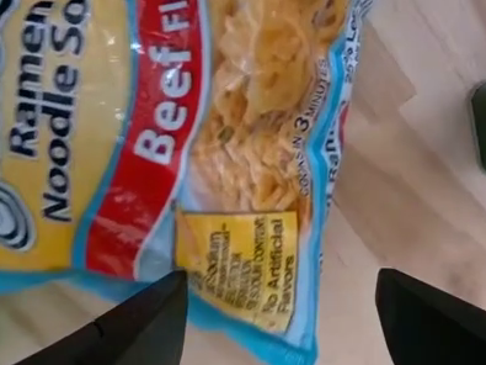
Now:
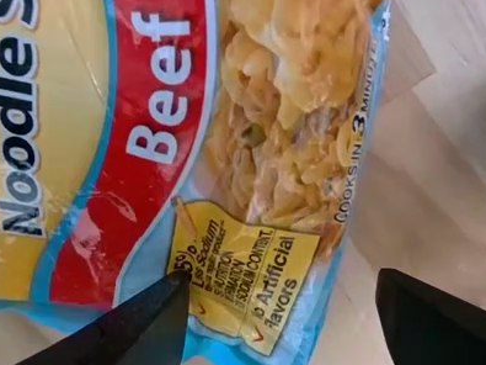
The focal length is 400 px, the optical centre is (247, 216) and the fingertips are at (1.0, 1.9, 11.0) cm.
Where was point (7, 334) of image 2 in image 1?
[55, 305]
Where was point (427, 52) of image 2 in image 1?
[409, 78]
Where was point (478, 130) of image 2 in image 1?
[452, 138]
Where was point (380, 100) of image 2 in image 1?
[369, 118]
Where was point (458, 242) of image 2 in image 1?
[441, 229]
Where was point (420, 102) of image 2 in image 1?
[404, 119]
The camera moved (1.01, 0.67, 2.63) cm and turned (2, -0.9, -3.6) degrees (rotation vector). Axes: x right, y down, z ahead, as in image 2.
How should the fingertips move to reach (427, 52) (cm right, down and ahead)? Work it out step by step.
Same point in image 1: (409, 78)
Lens distortion: small
With the camera's turn undone = (409, 78) rotated by (-2, 0.9, 3.6) degrees = (422, 103)
Shift in y = 103 - 52 = 51 px
Pixels from centre = 103 - 216 = -113 px
Depth = (focal length * move down - pixels from centre * move ahead) / shift = (400 * 0.67 - (-113) * 2.63) / 51 = (268 - (-297.19)) / 51 = 565.19 / 51 = 11.1 cm
Right of the camera = (x - centre x) * depth / focal length = (427 - 247) * 11.1 / 400 = 5.0 cm
Down from the camera = (y - centre y) * depth / focal length = (52 - 216) * 11.1 / 400 = -4.6 cm
Offset = (right, down, depth) - fingertips = (5.0, -4.6, 11.1) - (1.0, 1.9, 11.0) = (4.0, -6.5, 0.1) cm
Between the fingers? no
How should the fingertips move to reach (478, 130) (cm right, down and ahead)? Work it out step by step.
Same point in image 1: (452, 138)
Lens distortion: small
With the camera's turn undone = (452, 138) rotated by (-2, 0.9, 3.6) degrees = (463, 165)
Shift in y = 165 - 130 = 35 px
Pixels from centre = 165 - 216 = -51 px
Depth = (focal length * move down - pixels from centre * move ahead) / shift = (400 * 0.67 - (-51) * 2.63) / 35 = (268 - (-134.13)) / 35 = 402.13 / 35 = 11.5 cm
Right of the camera = (x - centre x) * depth / focal length = (478 - 247) * 11.5 / 400 = 6.6 cm
Down from the camera = (y - centre y) * depth / focal length = (130 - 216) * 11.5 / 400 = -2.5 cm
Offset = (right, down, depth) - fingertips = (6.6, -2.5, 11.5) - (1.0, 1.9, 11.0) = (5.6, -4.4, 0.5) cm
Between the fingers? no
